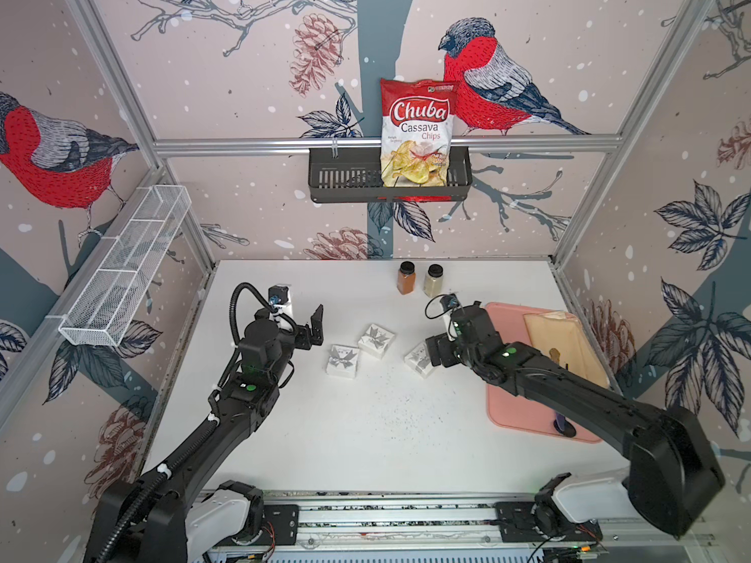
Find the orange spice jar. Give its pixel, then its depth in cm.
(406, 276), 107.8 cm
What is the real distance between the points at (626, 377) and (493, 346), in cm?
55.7
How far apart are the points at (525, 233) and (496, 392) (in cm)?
55.8
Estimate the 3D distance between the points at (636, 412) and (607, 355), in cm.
66.4
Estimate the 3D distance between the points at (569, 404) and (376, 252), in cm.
83.0
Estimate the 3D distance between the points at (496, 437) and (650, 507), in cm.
43.6
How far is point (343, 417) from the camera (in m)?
0.90
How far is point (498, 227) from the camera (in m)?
1.18
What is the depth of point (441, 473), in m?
0.82
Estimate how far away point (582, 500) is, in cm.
58.4
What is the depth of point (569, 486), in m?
0.63
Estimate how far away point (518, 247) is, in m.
1.23
